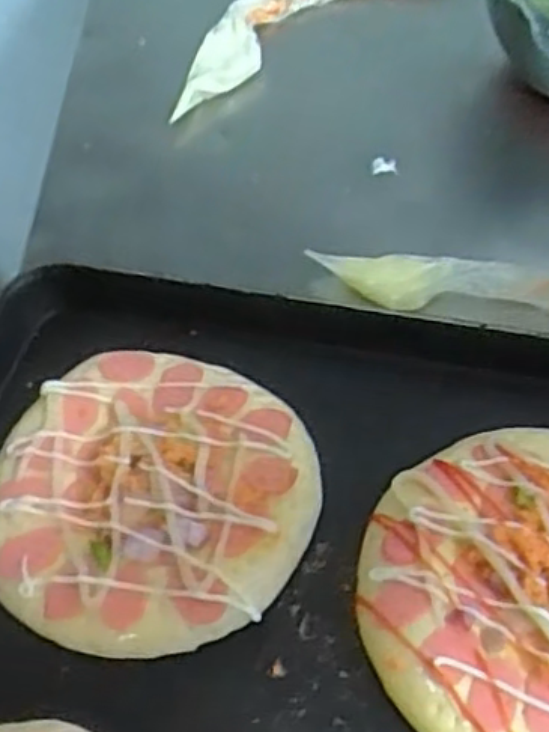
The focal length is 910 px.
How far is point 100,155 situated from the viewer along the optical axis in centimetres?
61.0

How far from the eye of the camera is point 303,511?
0.42 metres

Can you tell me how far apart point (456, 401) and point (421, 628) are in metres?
0.15

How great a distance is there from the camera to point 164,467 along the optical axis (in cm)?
42.1

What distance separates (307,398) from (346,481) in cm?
5.5

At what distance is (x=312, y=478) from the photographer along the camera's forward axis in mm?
433

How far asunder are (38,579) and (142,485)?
2.34 inches

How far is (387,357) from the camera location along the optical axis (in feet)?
1.58

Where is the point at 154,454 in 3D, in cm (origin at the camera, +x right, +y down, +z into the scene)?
(-5.5, 4.1, 42.5)

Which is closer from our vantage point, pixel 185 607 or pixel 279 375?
pixel 185 607

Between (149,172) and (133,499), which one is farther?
(149,172)

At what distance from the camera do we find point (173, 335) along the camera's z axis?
19.89 inches

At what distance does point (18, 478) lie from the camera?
0.44m

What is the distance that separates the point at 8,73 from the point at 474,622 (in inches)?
30.72

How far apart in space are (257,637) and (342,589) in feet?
0.14

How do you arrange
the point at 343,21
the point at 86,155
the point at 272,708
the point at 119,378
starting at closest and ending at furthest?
1. the point at 272,708
2. the point at 119,378
3. the point at 86,155
4. the point at 343,21

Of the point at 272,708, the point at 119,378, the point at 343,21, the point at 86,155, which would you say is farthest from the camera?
the point at 343,21

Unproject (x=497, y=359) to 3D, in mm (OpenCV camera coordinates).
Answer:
(116, -3, 465)

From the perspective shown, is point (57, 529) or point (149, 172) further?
point (149, 172)

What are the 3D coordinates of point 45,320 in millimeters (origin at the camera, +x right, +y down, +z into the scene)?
(-126, -25, 513)

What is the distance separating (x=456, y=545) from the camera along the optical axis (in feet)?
1.27

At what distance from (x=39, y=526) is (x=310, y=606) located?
0.13 m

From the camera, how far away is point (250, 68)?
0.63 m
